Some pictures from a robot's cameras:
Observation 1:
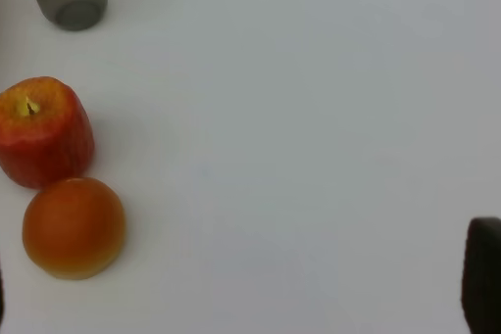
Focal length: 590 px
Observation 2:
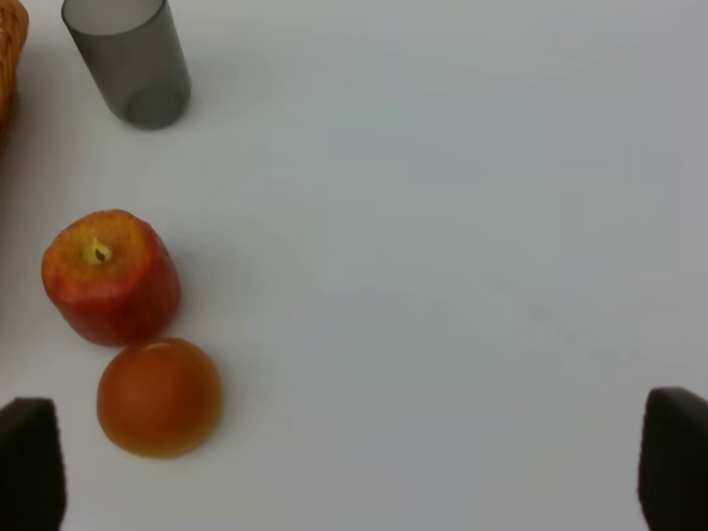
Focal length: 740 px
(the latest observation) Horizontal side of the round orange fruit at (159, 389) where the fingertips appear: right
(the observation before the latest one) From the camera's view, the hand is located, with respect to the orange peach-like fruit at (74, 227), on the right.
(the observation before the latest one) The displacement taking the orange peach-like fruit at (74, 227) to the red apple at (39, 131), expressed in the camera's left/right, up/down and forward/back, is 30 millimetres to the left, 58 millimetres up and 29 millimetres forward.
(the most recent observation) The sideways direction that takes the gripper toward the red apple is left.
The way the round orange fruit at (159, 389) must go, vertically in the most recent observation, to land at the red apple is up.
